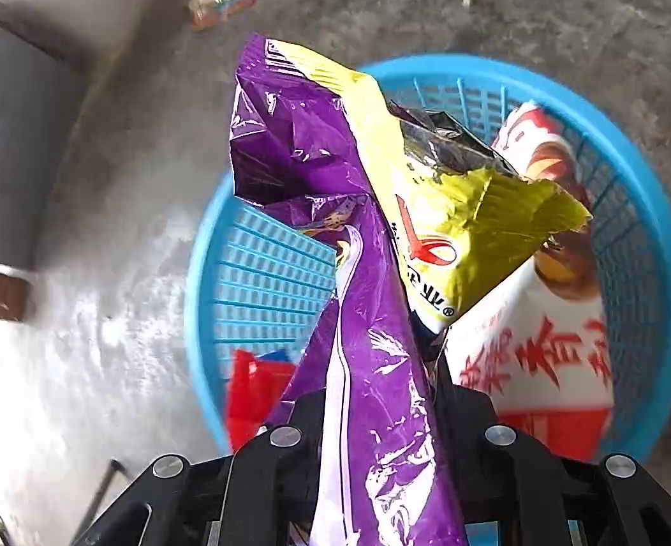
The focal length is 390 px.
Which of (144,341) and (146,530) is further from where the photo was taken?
(144,341)

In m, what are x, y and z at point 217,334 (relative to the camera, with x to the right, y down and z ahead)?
(-0.077, 0.039, 0.243)

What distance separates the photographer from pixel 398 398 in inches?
3.11

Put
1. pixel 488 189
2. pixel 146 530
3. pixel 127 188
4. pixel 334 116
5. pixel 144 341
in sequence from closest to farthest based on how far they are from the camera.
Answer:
pixel 146 530 < pixel 488 189 < pixel 334 116 < pixel 144 341 < pixel 127 188

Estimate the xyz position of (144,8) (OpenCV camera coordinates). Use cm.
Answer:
(-59.3, -74.4, 84.9)

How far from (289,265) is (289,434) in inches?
7.79

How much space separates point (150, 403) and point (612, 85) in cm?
79.9

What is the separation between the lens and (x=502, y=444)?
0.07 metres

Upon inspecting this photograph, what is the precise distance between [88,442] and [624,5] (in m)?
1.21

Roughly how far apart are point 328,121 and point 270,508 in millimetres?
100

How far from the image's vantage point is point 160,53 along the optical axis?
74.0cm

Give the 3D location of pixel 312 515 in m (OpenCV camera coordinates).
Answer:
(-0.007, 0.049, 0.069)

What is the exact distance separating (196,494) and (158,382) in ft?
1.86

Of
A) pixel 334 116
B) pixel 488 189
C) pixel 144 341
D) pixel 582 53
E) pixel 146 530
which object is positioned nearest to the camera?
pixel 146 530

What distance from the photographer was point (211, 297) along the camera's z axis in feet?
0.82

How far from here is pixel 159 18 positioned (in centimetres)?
79.9

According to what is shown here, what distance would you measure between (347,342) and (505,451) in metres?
0.04

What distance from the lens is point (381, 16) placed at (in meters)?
0.50

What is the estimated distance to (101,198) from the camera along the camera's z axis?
2.361 ft

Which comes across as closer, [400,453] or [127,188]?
[400,453]

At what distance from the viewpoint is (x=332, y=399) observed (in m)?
0.08

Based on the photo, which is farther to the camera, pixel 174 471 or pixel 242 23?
pixel 242 23

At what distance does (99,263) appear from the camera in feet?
2.23
